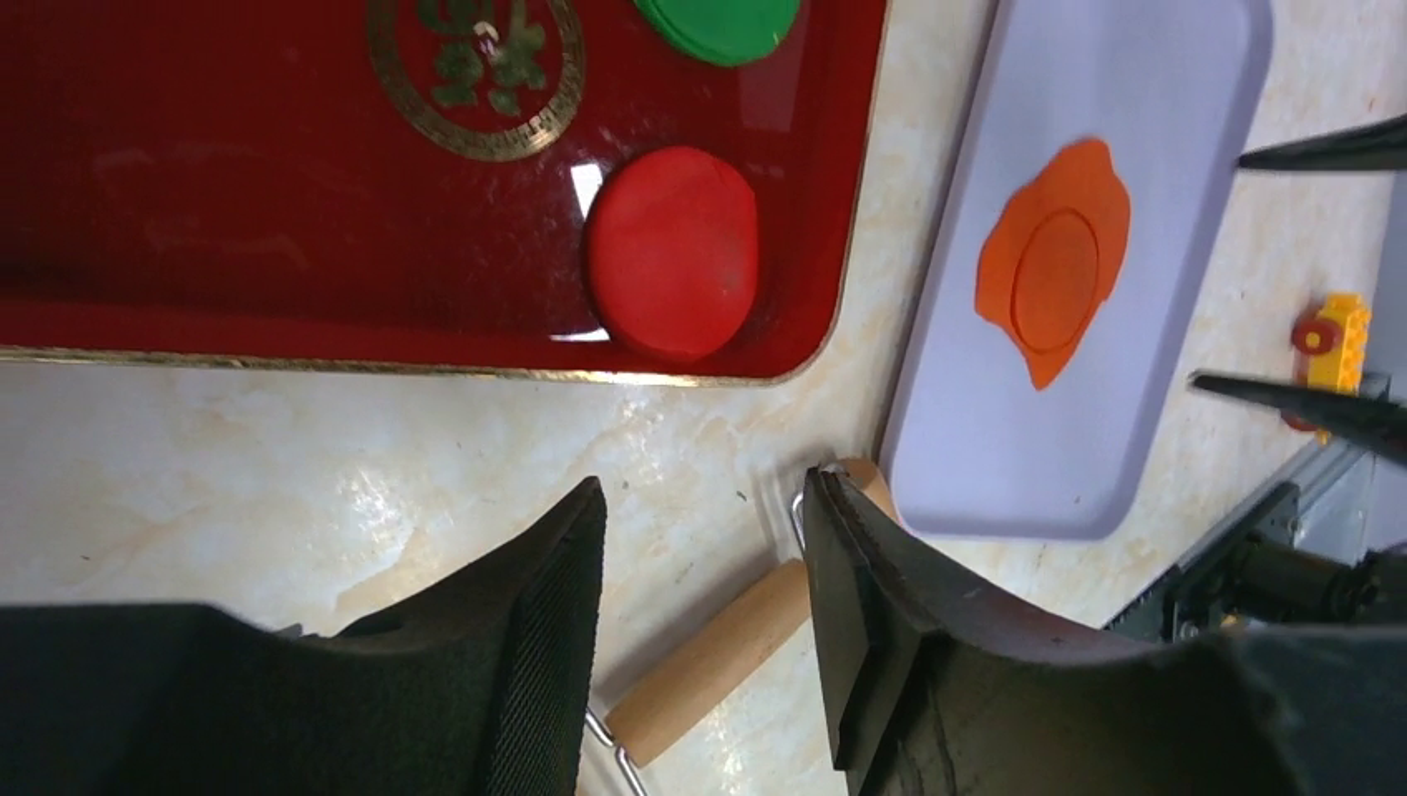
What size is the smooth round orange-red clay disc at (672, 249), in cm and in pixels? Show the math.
Actual size ≈ 6.2 cm
Edges: (672, 146), (672, 359)
Size in the image = 359 − 146 = 213 px
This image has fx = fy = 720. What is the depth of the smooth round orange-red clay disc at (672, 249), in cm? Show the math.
Distance from the camera = focal length × actual size ÷ size in the image = 720 × 6.2 ÷ 213 = 21.0 cm
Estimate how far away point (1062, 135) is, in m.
0.32
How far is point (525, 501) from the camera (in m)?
0.22
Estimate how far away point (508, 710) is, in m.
0.07
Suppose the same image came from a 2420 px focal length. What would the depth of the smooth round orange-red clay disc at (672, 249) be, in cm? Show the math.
Distance from the camera = focal length × actual size ÷ size in the image = 2420 × 6.2 ÷ 213 = 70.4 cm
